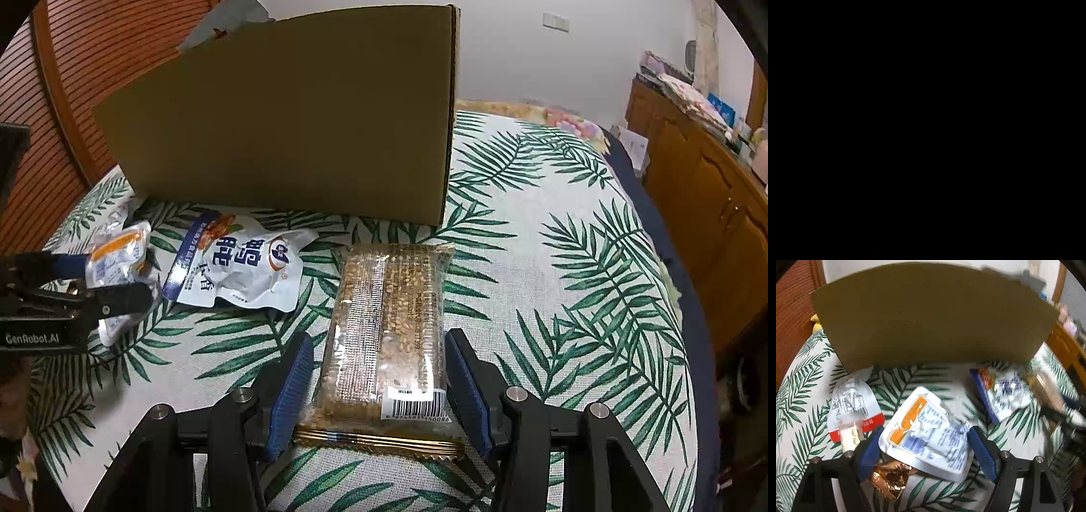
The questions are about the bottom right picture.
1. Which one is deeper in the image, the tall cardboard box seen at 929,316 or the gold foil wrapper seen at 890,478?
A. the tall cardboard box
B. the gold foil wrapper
A
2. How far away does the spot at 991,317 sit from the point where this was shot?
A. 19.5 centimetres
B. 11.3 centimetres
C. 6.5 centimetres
B
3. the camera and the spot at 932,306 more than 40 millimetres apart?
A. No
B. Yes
B
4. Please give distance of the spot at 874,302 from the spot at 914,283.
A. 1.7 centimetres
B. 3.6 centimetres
B
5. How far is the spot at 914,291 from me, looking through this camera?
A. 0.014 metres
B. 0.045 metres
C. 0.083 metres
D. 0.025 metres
C
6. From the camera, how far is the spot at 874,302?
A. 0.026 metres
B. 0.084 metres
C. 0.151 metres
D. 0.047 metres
B
